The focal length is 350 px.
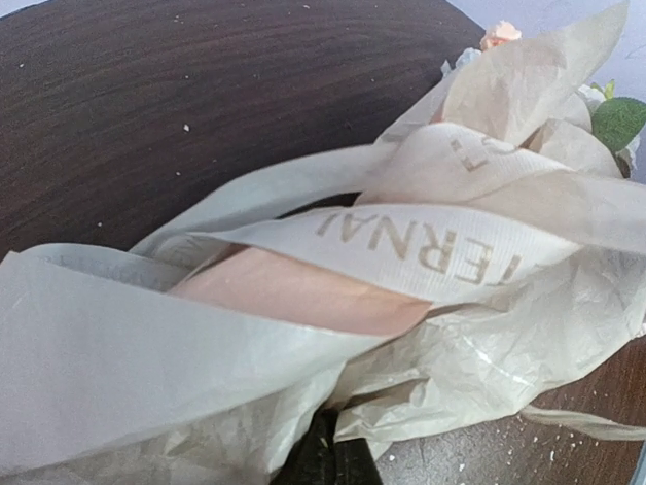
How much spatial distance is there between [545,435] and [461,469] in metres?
0.070

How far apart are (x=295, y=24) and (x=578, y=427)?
0.409m

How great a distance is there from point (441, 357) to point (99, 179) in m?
0.184

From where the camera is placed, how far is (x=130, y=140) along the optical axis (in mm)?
178

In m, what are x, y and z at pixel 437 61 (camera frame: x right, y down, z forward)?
(0.123, -0.199, 0.329)

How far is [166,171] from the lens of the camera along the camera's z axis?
175mm

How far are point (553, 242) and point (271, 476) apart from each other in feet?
0.280

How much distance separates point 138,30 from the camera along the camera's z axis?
0.230m

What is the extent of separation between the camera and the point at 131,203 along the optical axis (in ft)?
0.528

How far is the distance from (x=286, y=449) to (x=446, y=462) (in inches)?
4.72

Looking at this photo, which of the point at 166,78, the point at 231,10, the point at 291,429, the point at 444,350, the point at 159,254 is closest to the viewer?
the point at 291,429

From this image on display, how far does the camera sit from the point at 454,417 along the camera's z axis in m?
0.090

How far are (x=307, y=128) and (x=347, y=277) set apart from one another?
164 mm

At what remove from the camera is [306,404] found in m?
0.073

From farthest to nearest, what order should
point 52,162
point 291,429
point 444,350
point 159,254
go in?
point 52,162
point 159,254
point 444,350
point 291,429

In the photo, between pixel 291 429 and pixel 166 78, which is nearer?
pixel 291 429

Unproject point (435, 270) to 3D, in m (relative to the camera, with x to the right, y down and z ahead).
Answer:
(0.026, 0.006, 0.078)

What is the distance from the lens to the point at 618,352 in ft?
0.691

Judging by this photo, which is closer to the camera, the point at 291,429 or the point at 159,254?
the point at 291,429

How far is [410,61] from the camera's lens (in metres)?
0.309

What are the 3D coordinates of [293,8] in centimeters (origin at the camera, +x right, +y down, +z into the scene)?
(-3.2, -24.2, 30.2)

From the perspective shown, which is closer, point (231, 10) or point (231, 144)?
point (231, 144)

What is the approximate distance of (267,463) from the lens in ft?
0.214
